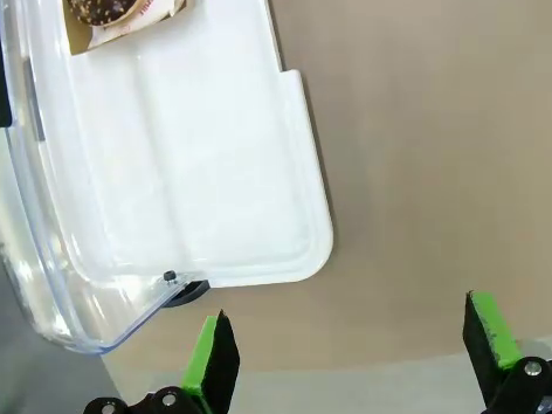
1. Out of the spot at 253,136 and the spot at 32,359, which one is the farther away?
spot at 32,359
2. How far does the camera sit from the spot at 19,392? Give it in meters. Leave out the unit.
2.244
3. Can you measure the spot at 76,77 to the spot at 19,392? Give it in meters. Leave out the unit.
2.725
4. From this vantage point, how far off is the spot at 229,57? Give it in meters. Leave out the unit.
0.353
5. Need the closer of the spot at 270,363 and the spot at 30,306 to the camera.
spot at 30,306
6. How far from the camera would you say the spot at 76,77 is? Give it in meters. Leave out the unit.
0.408
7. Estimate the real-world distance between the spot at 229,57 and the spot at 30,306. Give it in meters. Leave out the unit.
0.263
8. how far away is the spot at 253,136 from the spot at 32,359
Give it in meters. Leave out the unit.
2.376
